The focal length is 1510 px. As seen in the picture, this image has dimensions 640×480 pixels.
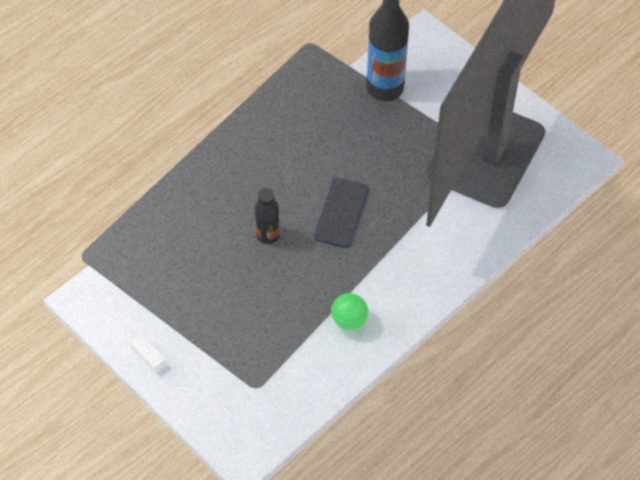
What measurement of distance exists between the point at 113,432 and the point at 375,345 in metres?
0.89

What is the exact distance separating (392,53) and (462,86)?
1.435 feet

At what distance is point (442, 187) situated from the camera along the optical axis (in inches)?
103.38

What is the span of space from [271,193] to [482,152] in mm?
453

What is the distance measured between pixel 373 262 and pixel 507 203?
28.5cm

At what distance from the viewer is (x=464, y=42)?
3059 mm

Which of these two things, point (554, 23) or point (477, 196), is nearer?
point (477, 196)

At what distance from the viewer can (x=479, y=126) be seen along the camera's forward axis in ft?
8.90

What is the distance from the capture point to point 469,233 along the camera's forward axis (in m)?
2.81

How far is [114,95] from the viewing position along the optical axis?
12.619 ft

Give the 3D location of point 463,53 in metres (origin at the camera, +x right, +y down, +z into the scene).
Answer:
(0.289, -0.375, 3.044)

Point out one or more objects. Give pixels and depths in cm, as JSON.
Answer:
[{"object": "phone", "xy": [341, 212], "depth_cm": 282.3}, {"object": "ball", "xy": [350, 312], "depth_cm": 264.9}]

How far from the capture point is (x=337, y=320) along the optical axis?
2.66 meters

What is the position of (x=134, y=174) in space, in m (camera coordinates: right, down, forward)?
(-0.455, -0.161, 3.715)

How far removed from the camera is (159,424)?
11.000 ft

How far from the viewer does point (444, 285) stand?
2752mm

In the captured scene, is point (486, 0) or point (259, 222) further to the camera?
point (486, 0)

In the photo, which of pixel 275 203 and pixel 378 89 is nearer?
pixel 275 203
